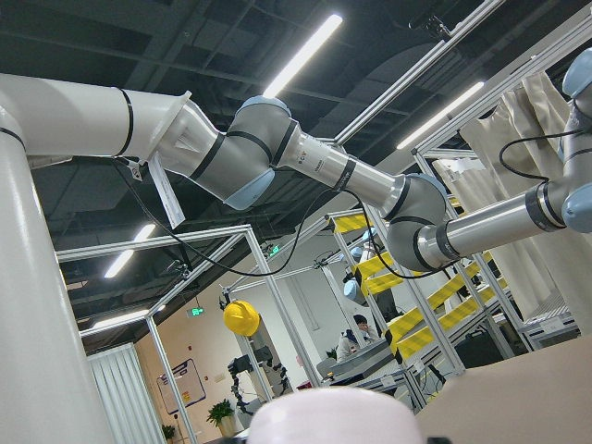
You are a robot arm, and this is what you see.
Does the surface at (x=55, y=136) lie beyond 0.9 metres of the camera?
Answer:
no
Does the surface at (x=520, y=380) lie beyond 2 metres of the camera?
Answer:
no
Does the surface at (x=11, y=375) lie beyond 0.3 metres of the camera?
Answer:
yes
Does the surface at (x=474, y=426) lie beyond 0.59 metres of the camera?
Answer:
yes
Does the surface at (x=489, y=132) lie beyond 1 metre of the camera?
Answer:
yes
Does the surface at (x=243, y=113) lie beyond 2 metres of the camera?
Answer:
no
